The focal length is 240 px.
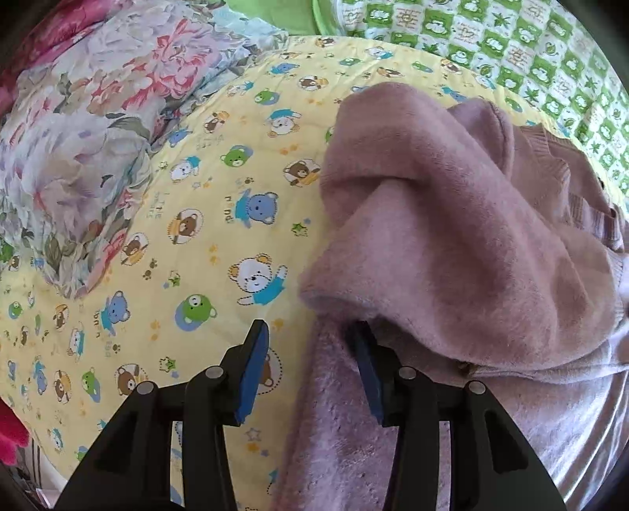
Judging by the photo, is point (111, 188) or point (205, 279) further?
point (111, 188)

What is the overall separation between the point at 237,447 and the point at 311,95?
0.918ft

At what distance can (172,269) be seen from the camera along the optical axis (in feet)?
0.494

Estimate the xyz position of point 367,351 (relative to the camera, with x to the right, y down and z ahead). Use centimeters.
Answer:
(2.2, 3.3, 8.8)

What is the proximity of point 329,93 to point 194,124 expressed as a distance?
0.472 feet

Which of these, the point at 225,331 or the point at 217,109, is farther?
the point at 217,109

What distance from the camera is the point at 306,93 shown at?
19.2 centimetres

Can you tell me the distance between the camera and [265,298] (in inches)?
5.44

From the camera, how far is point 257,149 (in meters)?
0.185

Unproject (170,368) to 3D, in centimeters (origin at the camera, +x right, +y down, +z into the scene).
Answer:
(-8.5, 6.4, 12.2)

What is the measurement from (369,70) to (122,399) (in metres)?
0.367

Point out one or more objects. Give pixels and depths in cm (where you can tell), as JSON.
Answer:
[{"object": "flower quilt", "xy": [87, 130]}, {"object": "purple sweater", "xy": [452, 244]}, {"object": "green checked blanket", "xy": [511, 43]}, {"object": "yellow bear sheet", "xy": [197, 244], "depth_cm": 15.7}]

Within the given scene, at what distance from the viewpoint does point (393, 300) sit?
0.083 meters

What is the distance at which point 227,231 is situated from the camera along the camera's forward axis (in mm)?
159

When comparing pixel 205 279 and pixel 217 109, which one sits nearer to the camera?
pixel 205 279

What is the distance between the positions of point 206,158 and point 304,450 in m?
0.226

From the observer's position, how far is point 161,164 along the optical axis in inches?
7.69

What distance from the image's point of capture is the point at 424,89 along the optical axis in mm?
179
